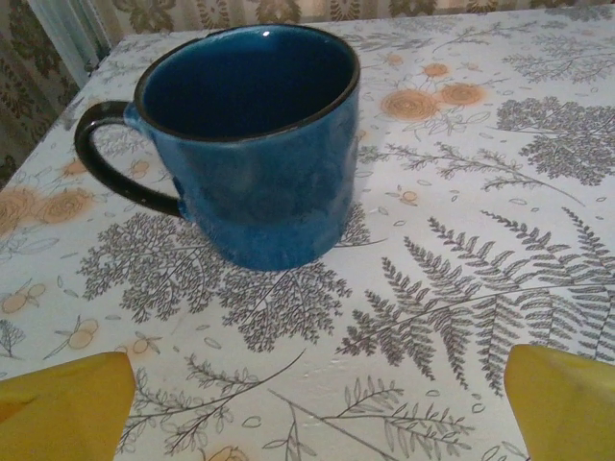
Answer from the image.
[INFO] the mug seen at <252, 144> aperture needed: 11.6 cm
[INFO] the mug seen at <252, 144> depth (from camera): 12.2 cm
